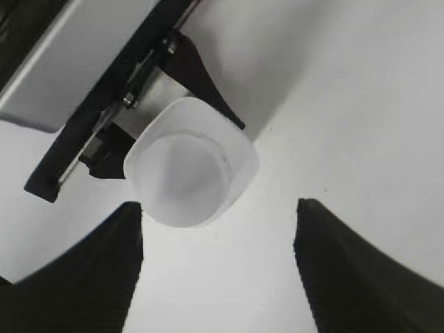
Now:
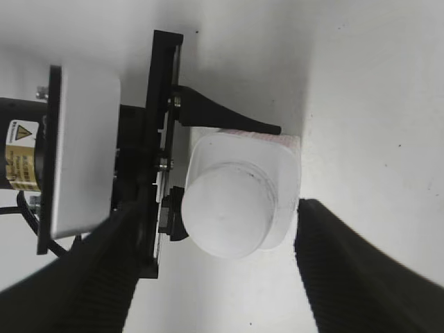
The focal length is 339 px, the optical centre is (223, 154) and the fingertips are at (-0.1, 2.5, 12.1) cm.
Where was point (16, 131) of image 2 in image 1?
out of view
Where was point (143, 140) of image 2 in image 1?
[121, 63]
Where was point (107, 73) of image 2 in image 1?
out of view
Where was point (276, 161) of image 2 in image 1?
[243, 155]
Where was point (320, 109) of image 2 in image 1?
[281, 129]
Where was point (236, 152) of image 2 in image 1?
[212, 128]
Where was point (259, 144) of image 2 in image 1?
[236, 133]
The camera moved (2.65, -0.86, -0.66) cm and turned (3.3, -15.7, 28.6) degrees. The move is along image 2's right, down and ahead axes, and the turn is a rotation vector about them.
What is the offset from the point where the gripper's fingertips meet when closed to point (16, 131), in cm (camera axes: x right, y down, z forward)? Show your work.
Same point in image 1: out of view, so can't triangulate
Estimated depth ≈ 17.9 cm
Right of the camera = (x - centre x) × depth / focal length = (16 - 223) × 17.9 / 339 = -10.9 cm
Down from the camera = (y - centre y) × depth / focal length = (131 - 154) × 17.9 / 339 = -1.2 cm
From the fingertips = (right, down, depth) - fingertips = (-10.9, -1.2, 17.9) - (-0.1, 2.5, 12.1) = (-10.8, -3.7, 5.8) cm
Would the fingertips close on that exact spot? no
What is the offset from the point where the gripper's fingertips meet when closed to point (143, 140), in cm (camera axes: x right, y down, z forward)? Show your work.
Same point in image 1: (121, 63)
Lens distortion: small
Without the rotation = (121, 63) rotated by (-3.3, 15.7, -28.6) degrees = (190, 121)
Parallax in x = 190 - 143 = 47 px
Pixels from centre = 190 - 223 = -33 px
Depth = (focal length × move right - pixels from centre × move ahead) / parallax = (339 × 2.65 - (-33) × (-0.66)) / 47 = (898.35 - 21.78) / 47 = 876.57 / 47 = 18.7 cm
Right of the camera = (x - centre x) × depth / focal length = (143 - 223) × 18.7 / 339 = -4.4 cm
Down from the camera = (y - centre y) × depth / focal length = (140 - 154) × 18.7 / 339 = -0.8 cm
From the fingertips = (right, down, depth) - fingertips = (-4.4, -0.8, 18.7) - (-0.1, 2.5, 12.1) = (-4.3, -3.3, 6.6) cm
Would the fingertips close on that exact spot? no
